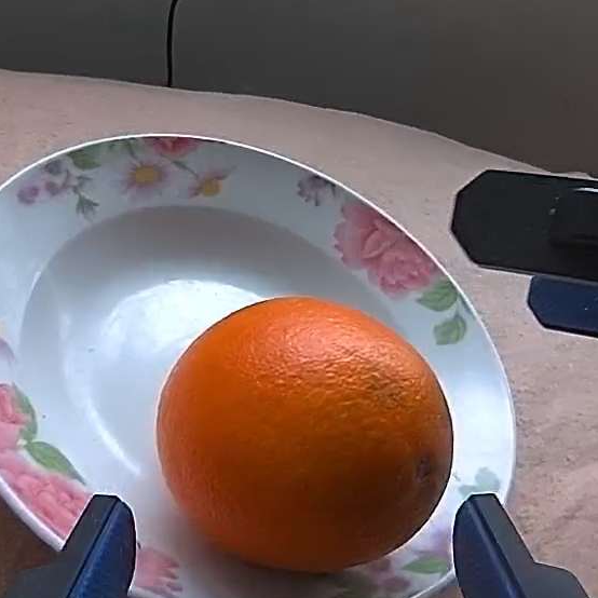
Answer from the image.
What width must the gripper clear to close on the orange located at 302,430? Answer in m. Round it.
about 0.07 m
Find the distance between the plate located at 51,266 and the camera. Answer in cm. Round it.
about 20 cm
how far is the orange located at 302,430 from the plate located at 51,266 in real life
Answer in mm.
about 111 mm
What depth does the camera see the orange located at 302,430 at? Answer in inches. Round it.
about 5 in
